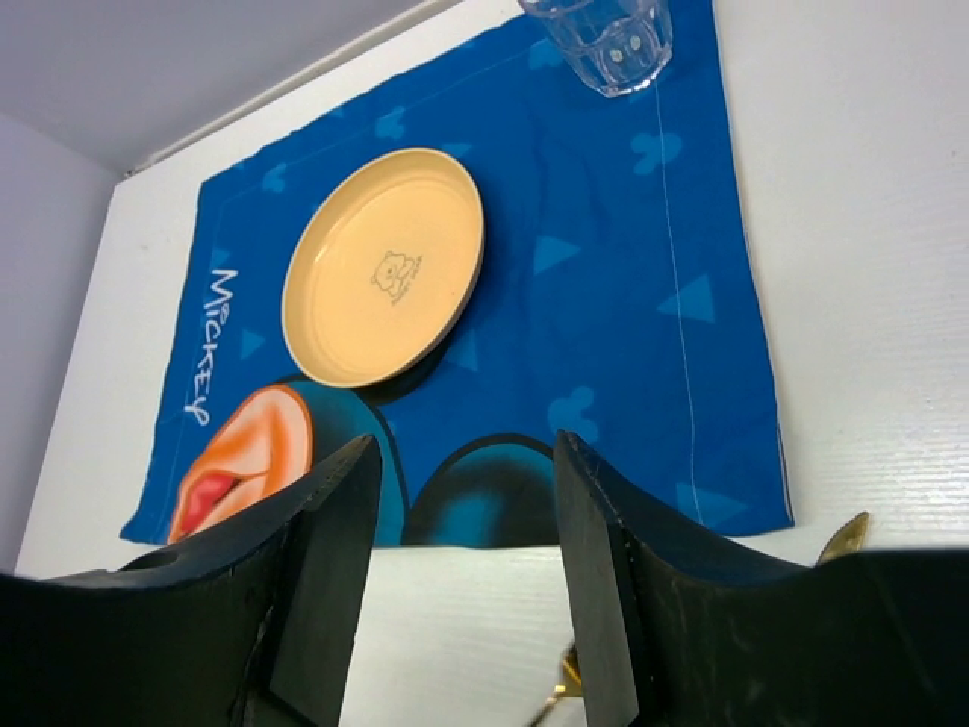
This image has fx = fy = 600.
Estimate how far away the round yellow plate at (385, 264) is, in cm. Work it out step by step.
Physical span ≈ 19.7 cm
Edges: (327, 384), (442, 153)
Span in pixels = sqrt((442 - 327)^2 + (384 - 153)^2) = 258 px
Distance from the camera = focal length * physical span / span in pixels = 600 * 19.7 / 258 = 45.8 cm
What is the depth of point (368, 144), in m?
0.544
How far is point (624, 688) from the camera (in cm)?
7.4
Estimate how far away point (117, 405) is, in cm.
66.8
